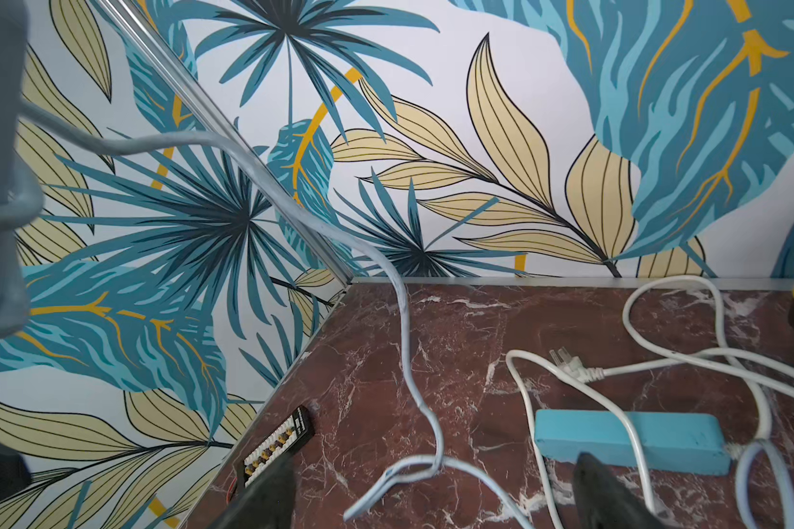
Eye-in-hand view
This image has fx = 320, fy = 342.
### How far should you strafe to line up with the teal block at pixel x=681, y=438?
21.9 centimetres right.

### Give the depth of the teal block at pixel x=681, y=438 relative to the camera.
Approximately 28.5 centimetres.

